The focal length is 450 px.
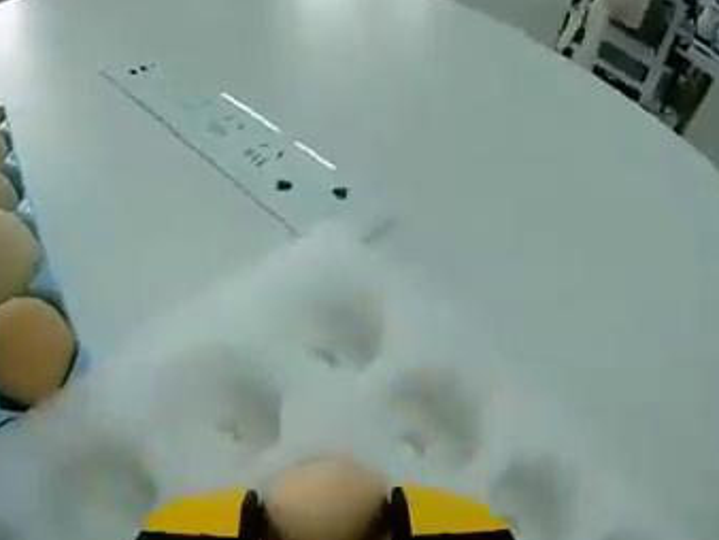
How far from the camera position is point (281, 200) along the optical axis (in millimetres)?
251

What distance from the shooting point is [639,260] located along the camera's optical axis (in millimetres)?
298

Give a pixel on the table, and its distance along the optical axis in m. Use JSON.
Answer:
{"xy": [241, 147], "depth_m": 0.277}

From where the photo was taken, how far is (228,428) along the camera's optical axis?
13.4 centimetres

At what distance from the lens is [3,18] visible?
40.5cm

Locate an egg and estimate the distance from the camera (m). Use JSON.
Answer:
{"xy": [324, 517], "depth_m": 0.095}

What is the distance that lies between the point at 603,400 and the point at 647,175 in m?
0.319

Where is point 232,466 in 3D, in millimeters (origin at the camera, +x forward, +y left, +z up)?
(126, 39, -61)

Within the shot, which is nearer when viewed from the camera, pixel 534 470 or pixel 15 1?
pixel 534 470

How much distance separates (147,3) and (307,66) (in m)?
0.282

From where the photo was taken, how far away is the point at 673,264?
12.21 inches

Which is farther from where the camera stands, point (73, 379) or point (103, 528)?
point (73, 379)

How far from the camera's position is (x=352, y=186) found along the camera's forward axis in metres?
0.272

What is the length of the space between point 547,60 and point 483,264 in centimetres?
49.5

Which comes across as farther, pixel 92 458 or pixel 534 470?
pixel 534 470

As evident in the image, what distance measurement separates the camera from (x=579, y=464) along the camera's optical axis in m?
0.152

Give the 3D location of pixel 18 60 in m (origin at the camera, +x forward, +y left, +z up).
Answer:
(0.324, 0.344, 0.222)

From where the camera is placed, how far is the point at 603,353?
0.230 metres

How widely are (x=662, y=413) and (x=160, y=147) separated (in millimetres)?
352
